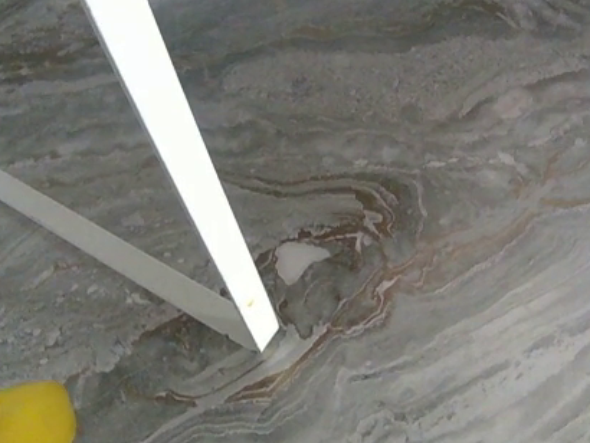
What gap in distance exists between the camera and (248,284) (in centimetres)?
17.4

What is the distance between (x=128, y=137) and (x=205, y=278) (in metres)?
0.096

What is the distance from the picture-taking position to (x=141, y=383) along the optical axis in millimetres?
206

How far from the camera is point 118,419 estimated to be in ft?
0.654

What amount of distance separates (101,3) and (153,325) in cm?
14.7

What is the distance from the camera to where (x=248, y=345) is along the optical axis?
0.675 ft

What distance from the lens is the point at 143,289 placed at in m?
0.229

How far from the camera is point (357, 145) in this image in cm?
26.2

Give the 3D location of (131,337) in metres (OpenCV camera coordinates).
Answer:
(-0.061, 0.043, 0.218)

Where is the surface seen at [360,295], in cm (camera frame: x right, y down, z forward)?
(2.5, 2.8, 21.6)

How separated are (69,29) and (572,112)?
290mm

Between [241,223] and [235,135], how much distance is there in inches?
2.10

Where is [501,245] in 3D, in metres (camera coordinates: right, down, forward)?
(0.083, 0.010, 0.221)

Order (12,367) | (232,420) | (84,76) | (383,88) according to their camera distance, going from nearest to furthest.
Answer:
(232,420) < (12,367) < (383,88) < (84,76)

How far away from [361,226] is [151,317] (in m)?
0.090

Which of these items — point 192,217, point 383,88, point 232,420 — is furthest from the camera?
point 383,88

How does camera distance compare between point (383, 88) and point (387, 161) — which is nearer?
point (387, 161)

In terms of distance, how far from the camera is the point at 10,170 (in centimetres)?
27.9

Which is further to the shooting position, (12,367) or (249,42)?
(249,42)

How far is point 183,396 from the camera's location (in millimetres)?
202

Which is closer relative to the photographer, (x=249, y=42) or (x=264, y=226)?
(x=264, y=226)

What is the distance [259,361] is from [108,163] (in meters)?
0.128

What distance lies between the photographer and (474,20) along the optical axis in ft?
1.016
